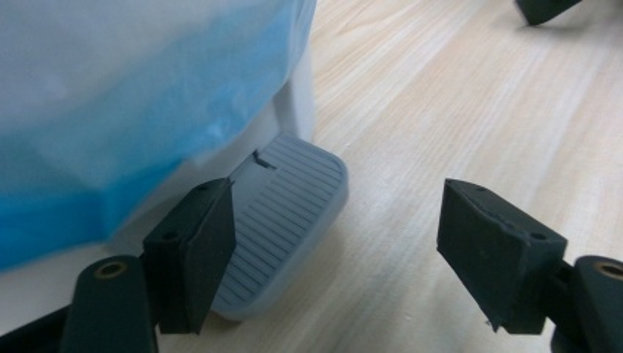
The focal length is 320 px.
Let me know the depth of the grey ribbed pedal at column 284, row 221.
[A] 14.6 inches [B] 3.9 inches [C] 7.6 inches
B
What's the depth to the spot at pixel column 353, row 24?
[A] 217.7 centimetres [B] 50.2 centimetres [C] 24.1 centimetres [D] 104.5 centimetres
C
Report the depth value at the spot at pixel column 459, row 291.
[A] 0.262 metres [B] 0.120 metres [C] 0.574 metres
B
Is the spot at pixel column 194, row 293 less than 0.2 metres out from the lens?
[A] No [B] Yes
B
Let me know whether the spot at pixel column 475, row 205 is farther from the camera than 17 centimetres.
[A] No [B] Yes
A
